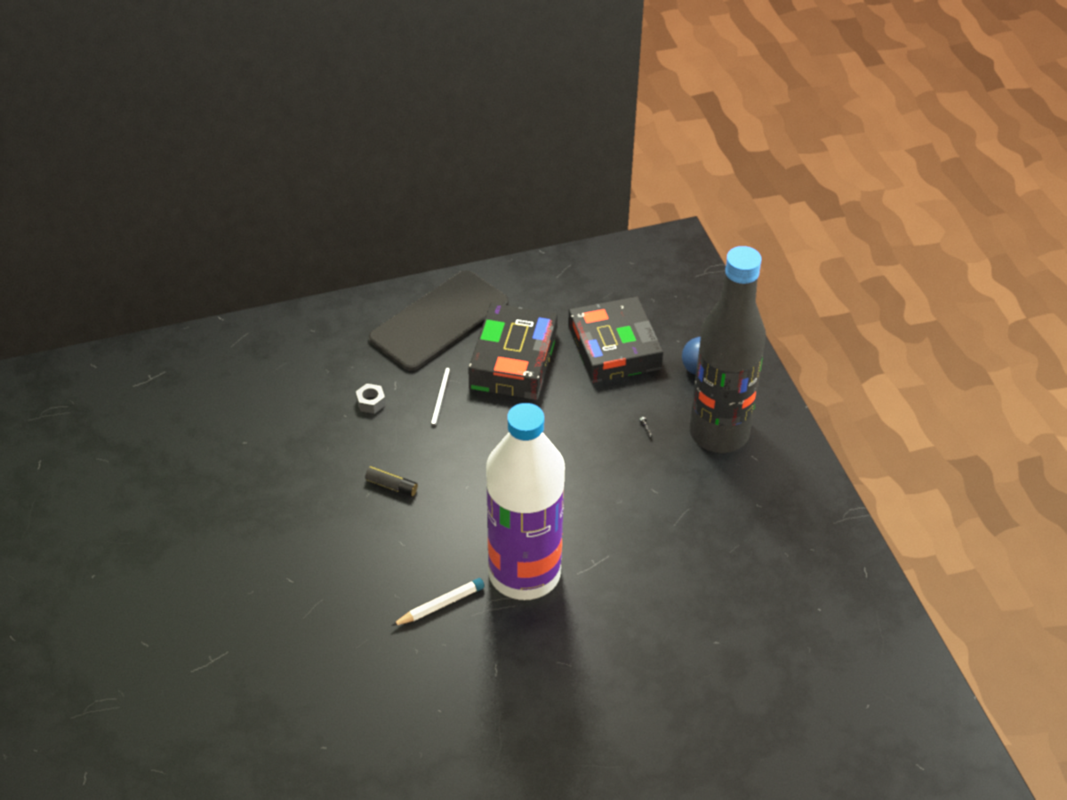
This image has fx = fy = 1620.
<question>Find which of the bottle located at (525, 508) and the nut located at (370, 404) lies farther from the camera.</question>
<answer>the nut</answer>
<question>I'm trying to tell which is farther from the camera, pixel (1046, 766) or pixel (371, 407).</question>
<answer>pixel (1046, 766)</answer>
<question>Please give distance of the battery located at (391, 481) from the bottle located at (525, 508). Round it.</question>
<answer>0.2 meters</answer>
